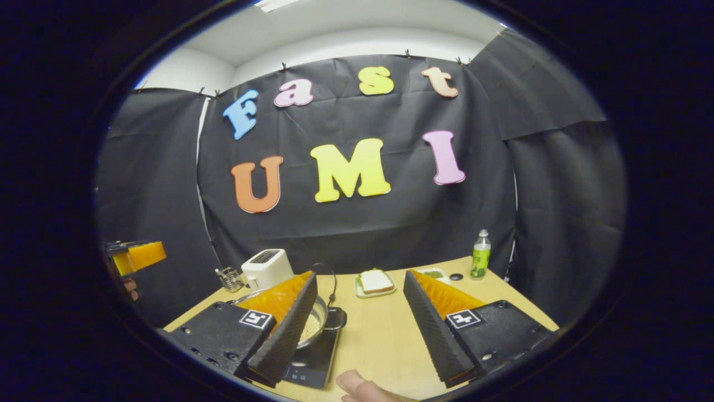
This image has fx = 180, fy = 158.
I'm wondering how far the surface at x=307, y=262 is from the surface at x=430, y=269. I get 60.1 centimeters.
distance camera the surface at x=430, y=269 65.7 centimeters or so.
i need the depth for the surface at x=334, y=79 It's 81.9 centimeters away.
Compute the depth of the surface at x=410, y=292 in camera coordinates. I'd estimate 12.5 centimeters.
Tell me the distance from the camera to the surface at x=397, y=99. Estimated at 80.4 centimeters.
Give me the depth of the surface at x=307, y=262. About 86.6 centimeters from the camera.
How far back from the lens is the surface at x=483, y=175? I'd estimate 77.7 centimeters.
